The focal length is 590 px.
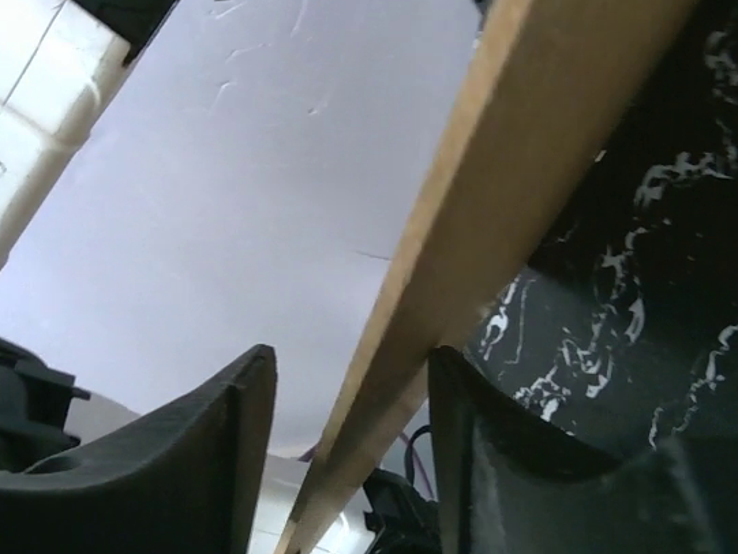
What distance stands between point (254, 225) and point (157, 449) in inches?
20.72

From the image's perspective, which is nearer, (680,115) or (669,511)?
(669,511)

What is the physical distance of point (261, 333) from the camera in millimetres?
670

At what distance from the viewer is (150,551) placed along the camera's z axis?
0.226 ft

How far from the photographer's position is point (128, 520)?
6.3cm

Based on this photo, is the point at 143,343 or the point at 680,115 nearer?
the point at 680,115

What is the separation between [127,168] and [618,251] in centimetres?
41.5

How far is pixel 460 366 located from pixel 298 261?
519mm

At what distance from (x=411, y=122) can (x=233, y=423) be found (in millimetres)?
499

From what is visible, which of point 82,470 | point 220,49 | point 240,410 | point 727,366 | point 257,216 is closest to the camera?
point 82,470

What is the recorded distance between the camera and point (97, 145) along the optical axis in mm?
511

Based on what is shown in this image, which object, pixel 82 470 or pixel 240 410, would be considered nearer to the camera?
pixel 82 470

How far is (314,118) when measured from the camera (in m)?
0.547

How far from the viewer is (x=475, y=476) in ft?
0.280

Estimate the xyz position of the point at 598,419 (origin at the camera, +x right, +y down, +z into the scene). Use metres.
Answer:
(0.142, 0.088, 0.362)

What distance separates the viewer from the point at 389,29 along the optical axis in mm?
516

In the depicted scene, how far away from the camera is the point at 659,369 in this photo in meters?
0.315

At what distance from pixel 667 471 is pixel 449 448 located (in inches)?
3.06

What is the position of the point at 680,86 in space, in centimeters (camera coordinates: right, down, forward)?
(15.8, -9.7, 29.8)

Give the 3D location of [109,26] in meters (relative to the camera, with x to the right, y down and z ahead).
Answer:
(-0.098, -0.095, 0.226)

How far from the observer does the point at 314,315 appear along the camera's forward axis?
2.225ft

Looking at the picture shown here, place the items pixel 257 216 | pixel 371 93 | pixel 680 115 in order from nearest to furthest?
pixel 680 115, pixel 371 93, pixel 257 216

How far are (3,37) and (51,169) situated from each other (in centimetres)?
5.1
